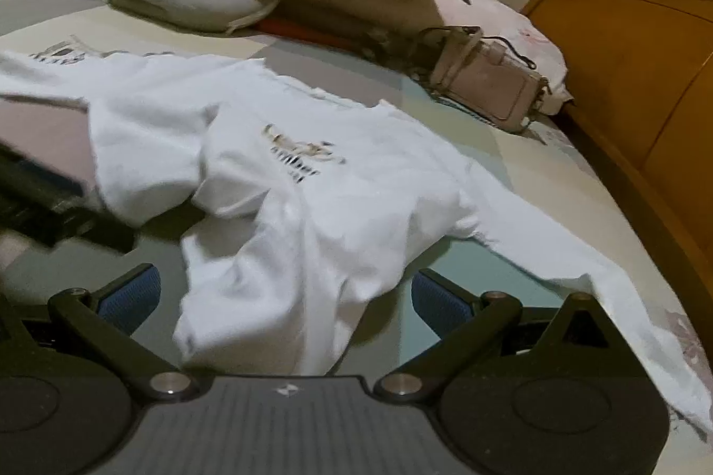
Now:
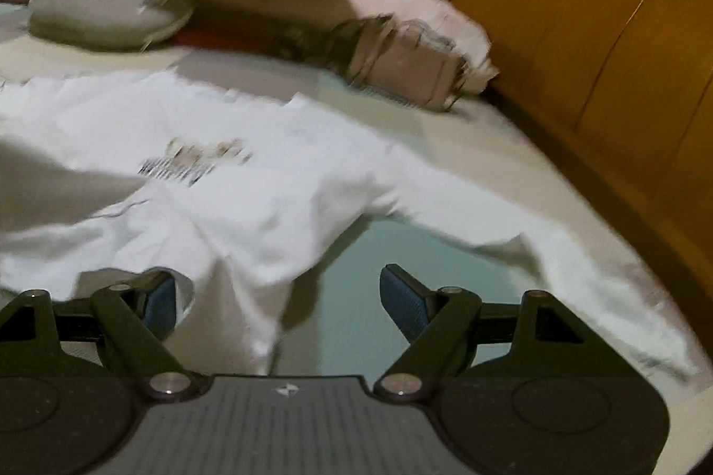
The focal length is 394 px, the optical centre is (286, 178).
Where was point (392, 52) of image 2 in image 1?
[475, 65]
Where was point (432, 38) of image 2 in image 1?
[515, 55]
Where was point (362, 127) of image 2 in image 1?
[443, 141]
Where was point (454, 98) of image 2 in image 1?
[529, 119]
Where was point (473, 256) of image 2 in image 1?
[541, 287]
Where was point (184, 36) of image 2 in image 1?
[268, 24]
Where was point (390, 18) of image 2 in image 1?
[477, 30]
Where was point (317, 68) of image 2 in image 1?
[399, 73]
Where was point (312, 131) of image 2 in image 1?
[397, 140]
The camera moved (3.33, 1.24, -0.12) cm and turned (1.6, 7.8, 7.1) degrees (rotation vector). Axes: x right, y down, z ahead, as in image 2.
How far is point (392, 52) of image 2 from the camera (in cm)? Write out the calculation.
Same point in image 1: (475, 65)
Lens distortion: too large to triangulate
Depth: about 70.7 cm
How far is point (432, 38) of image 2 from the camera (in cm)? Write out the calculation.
Same point in image 1: (515, 55)
Lens distortion: too large to triangulate
Depth: about 69.1 cm
